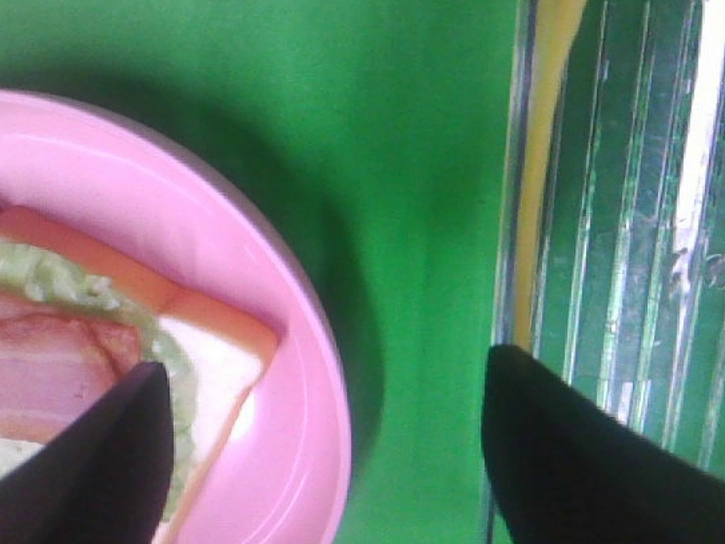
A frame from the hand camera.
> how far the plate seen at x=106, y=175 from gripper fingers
13.3 centimetres.
